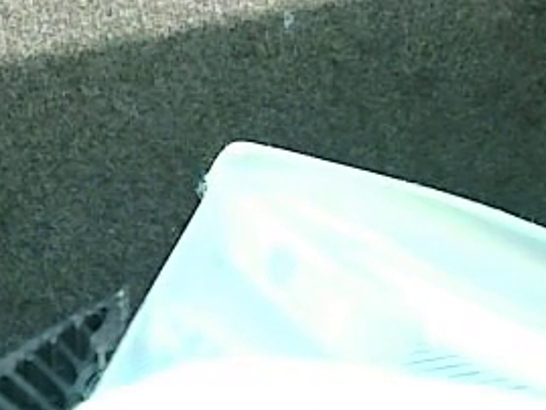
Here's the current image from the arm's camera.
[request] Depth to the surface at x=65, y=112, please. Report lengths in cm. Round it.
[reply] 25
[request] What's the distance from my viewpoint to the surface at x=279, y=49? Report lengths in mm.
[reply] 248
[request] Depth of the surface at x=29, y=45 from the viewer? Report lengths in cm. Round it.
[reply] 25
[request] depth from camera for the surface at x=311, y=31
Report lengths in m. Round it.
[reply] 0.25
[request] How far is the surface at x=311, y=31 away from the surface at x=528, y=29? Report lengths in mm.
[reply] 56
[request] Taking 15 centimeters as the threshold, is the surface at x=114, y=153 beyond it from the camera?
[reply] yes
